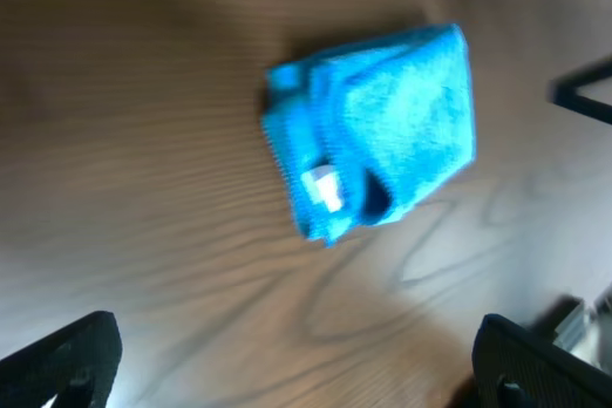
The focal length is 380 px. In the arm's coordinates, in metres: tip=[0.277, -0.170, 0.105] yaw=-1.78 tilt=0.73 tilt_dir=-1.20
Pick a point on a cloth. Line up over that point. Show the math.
Cloth: at (367, 116)
Spot straight below the gripper: (153, 251)
Error right in the image ≈ 0.102 m
Error up in the image ≈ 0.069 m
Image right, in the arm's axes = (cos(yaw), sin(yaw)) = (cos(-1.78), sin(-1.78)) = (-0.208, -0.978)
Image up, in the arm's axes = (-sin(yaw), cos(yaw)) = (0.978, -0.208)
Move = error right × image right + error up × image up = 0.102 × (-0.208, -0.978) + 0.069 × (0.978, -0.208) = (0.046, -0.114) m
Target = tip + move = (0.277, -0.170) + (0.046, -0.114) = (0.323, -0.284) m
Distance to move = √(0.046² + (-0.114)²) = 0.123 m
Lined up already (within 0.02 m)? 0.123 ≥ 0.02, so no
